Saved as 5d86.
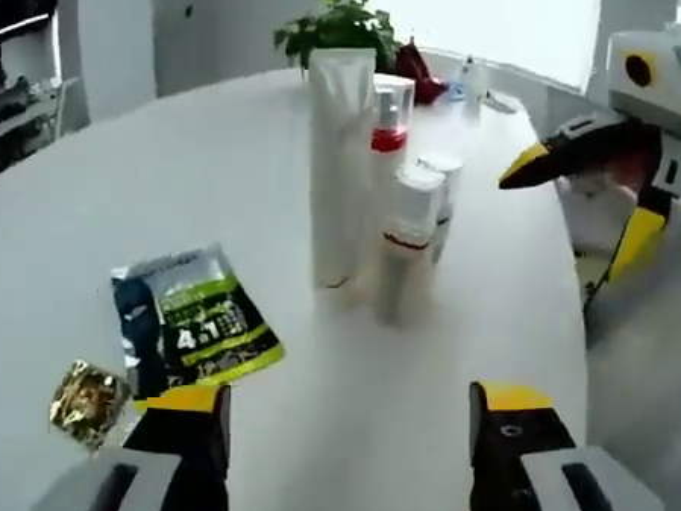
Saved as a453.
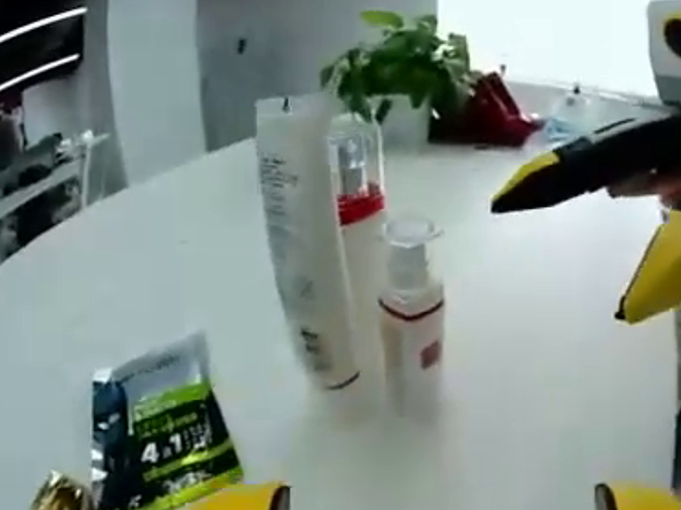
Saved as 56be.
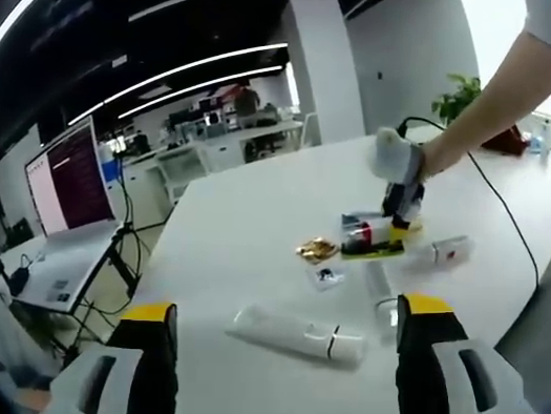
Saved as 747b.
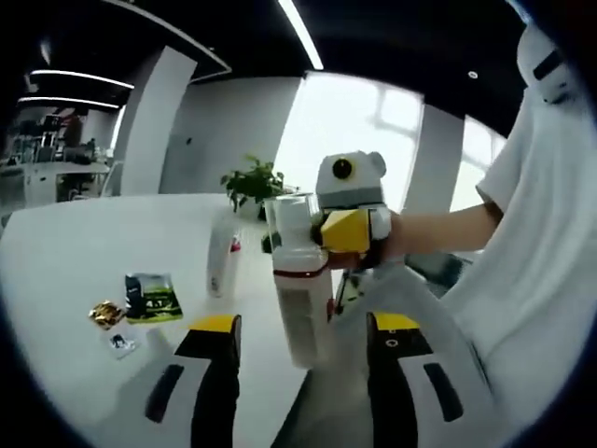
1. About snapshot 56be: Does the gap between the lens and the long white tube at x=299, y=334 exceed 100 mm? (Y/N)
Y
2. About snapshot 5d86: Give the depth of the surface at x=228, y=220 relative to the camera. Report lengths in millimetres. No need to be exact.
345
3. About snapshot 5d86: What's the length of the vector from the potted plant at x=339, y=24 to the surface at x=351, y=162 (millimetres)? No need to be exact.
794
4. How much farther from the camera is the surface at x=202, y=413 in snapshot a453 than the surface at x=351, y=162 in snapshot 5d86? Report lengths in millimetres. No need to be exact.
71
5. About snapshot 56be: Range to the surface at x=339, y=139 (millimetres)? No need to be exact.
2913
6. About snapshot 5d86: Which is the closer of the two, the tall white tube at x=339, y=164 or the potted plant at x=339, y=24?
tall white tube
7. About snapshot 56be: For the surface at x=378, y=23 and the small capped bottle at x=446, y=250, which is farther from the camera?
surface at x=378, y=23
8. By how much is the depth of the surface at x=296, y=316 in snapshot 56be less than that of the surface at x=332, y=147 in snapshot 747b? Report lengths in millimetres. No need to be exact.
2140
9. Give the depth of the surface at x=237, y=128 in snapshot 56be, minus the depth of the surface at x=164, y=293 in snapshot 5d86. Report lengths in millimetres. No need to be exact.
3553
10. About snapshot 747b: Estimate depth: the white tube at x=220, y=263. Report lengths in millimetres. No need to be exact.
344
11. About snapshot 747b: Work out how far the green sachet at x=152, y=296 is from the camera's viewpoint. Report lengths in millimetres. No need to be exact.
293
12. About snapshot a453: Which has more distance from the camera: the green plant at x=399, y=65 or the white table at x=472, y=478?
green plant
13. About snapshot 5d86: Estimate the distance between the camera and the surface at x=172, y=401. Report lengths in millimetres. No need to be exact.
89
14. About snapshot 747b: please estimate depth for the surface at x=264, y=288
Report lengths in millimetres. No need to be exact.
481
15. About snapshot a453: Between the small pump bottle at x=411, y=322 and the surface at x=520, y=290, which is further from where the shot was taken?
surface at x=520, y=290
